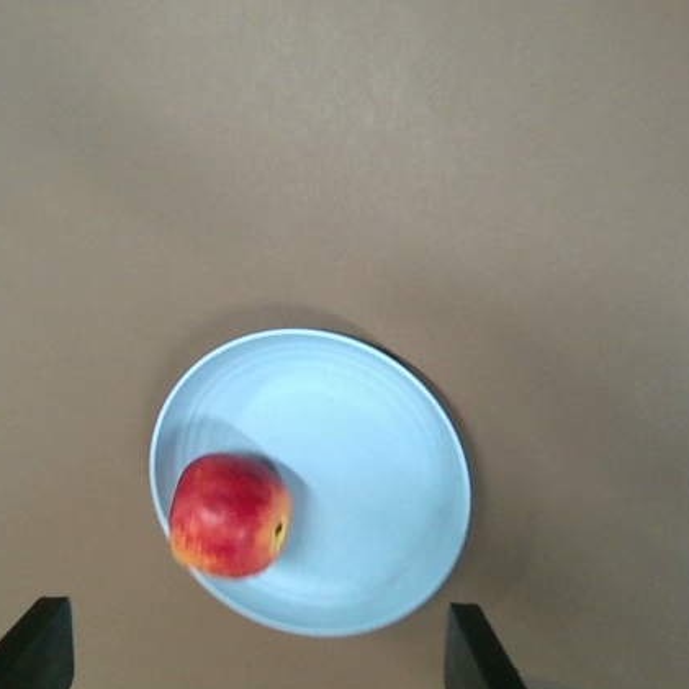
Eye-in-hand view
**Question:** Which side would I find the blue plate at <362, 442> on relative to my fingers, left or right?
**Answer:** right

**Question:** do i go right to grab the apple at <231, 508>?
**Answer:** nope

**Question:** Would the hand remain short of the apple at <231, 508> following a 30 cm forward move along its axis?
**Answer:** nope

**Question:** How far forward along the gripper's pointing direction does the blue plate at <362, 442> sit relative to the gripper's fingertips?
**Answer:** 22 cm

